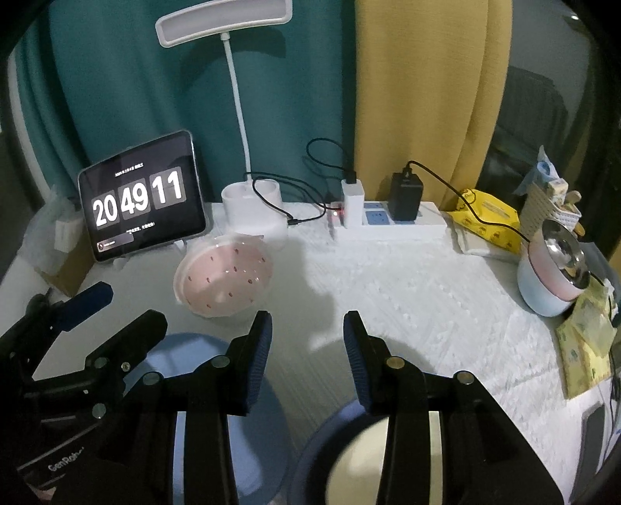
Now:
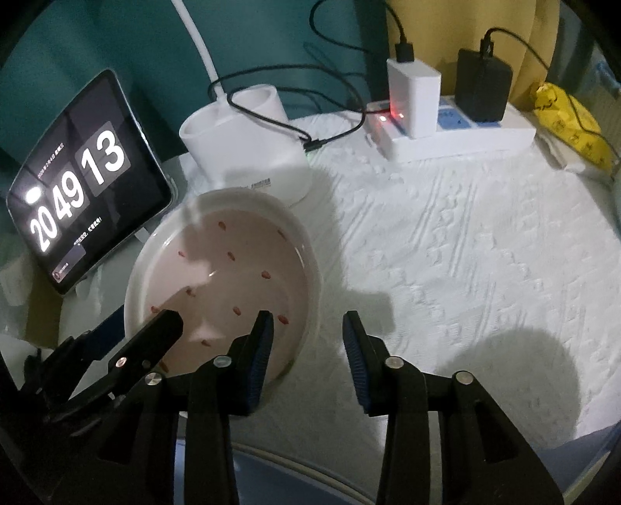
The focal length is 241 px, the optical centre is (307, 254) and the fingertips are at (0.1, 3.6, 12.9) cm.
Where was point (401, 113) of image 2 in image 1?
[342, 212]
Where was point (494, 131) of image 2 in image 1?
[407, 226]
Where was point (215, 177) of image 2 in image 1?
[235, 225]
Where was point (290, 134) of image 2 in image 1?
[281, 213]
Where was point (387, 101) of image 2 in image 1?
[343, 202]
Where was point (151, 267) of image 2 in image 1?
[190, 264]
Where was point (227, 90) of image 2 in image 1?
[253, 178]
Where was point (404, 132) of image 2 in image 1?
[342, 224]
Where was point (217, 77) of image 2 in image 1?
[250, 170]
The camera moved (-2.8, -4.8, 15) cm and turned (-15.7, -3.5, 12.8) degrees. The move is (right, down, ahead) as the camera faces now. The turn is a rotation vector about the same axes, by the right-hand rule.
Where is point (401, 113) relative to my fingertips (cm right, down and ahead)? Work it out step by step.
Same point in image 1: (342, 212)
Lens distortion: too large to triangulate
Depth ≈ 15.5 cm
Right of the camera ≈ 7.4 cm
Down from the camera ≈ -11.1 cm
From the fingertips = (right, down, depth) - fingertips = (7.4, -11.1, 15.5) - (0.1, 3.6, 12.9) = (7.3, -14.7, 2.6) cm
Between the fingers? no
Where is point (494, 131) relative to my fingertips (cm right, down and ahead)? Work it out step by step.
Same point in image 1: (407, 226)
Lens distortion: too large to triangulate
Depth ≈ 15.0 cm
Right of the camera ≈ 17.4 cm
Down from the camera ≈ -11.4 cm
From the fingertips = (right, down, depth) - fingertips = (17.4, -11.4, 15.0) - (0.1, 3.6, 12.9) = (17.3, -15.0, 2.1) cm
Between the fingers? no
